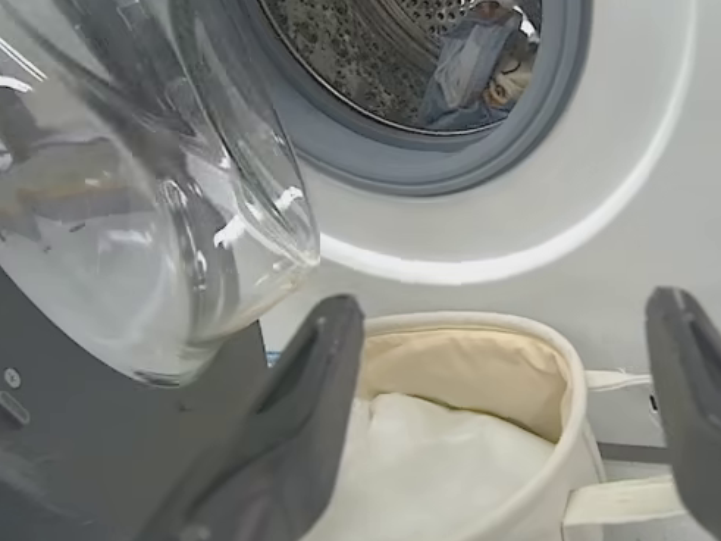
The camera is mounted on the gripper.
**Question:** I want to know how far the point at x=491, y=377 is from the camera.
A. 64.6 centimetres B. 43.1 centimetres
**Answer:** A.

**Question:** Is the point at x=646, y=74 nearer than 100 centimetres to the camera or not?
A. Yes B. No
**Answer:** A.

**Question:** Compare the depth of the point at x=386, y=462 and the point at x=665, y=166. Which is farther?
A. the point at x=386, y=462 B. the point at x=665, y=166
**Answer:** A.

**Question:** Depth to the point at x=397, y=444, please.
A. 10.3 centimetres B. 68.2 centimetres C. 36.4 centimetres D. 19.4 centimetres
**Answer:** B.

**Question:** What's nearer the camera in this picture, the point at x=313, y=72 or the point at x=718, y=71?
A. the point at x=718, y=71 B. the point at x=313, y=72
**Answer:** A.

